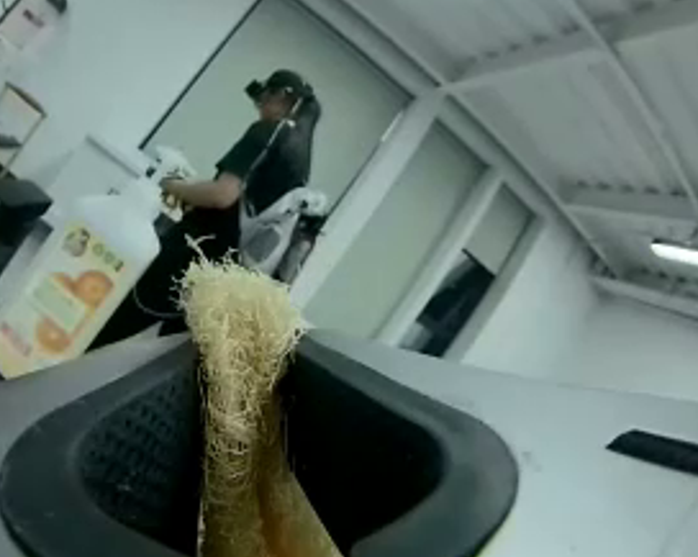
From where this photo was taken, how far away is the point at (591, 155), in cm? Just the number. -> 312.0
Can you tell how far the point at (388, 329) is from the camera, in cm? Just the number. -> 369.6
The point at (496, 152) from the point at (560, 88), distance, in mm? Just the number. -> 1087
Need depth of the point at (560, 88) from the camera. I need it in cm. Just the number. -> 254.9
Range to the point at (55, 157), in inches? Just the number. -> 85.5
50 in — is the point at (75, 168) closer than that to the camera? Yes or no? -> no
